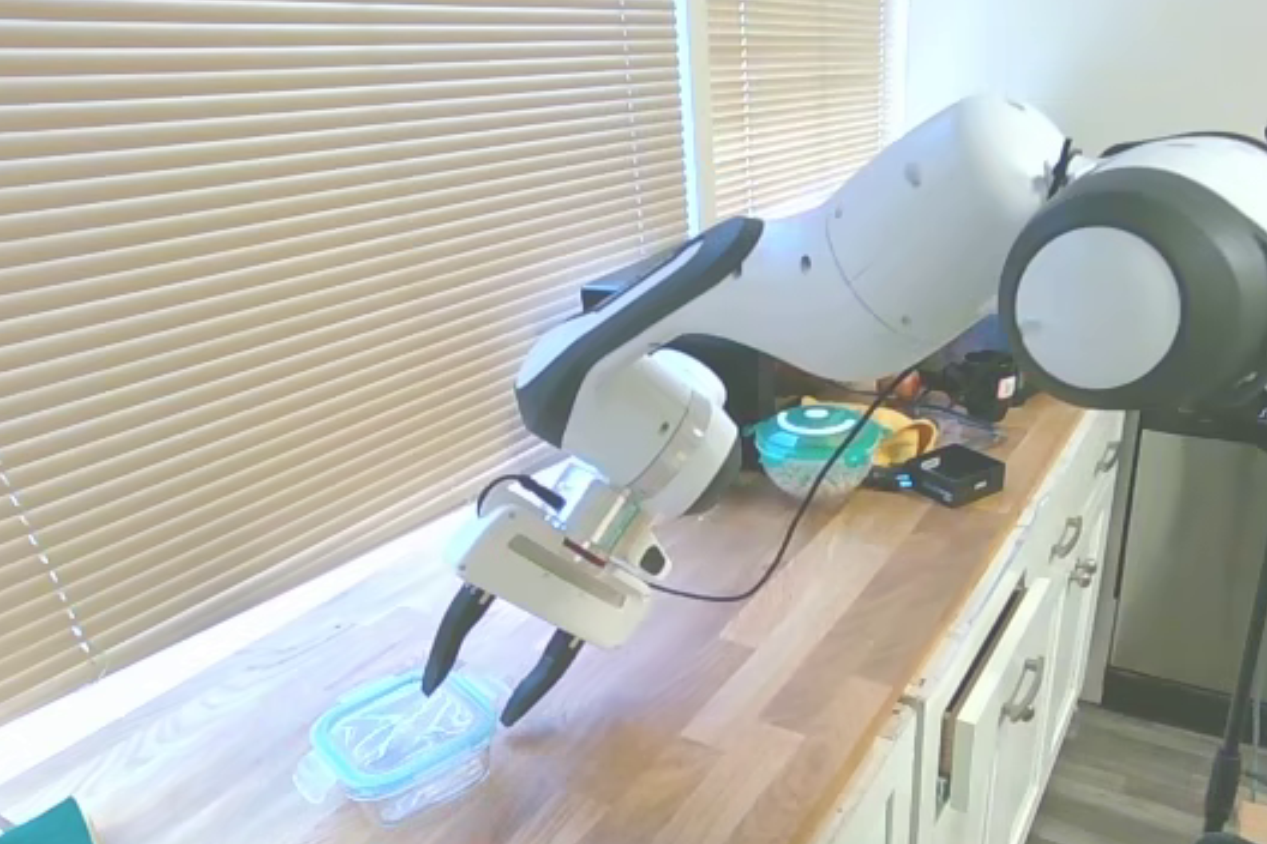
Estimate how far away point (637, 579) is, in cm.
84.3
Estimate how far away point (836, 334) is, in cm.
54.9
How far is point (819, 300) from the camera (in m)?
0.541
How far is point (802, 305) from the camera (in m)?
0.548
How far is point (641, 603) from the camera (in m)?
0.863
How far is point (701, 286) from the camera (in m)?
0.575
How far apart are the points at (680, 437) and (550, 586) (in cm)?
19.3
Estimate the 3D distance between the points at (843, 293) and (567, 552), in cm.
36.6
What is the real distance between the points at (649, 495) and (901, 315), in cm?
26.1
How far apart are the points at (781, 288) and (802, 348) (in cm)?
3.9
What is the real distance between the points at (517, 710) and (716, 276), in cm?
44.8
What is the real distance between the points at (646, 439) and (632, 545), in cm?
14.5
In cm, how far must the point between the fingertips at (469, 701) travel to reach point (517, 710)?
4.4
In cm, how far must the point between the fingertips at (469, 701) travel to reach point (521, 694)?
4.8
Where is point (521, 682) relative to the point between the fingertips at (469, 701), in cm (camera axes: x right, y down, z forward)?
3.8, -1.1, 3.3
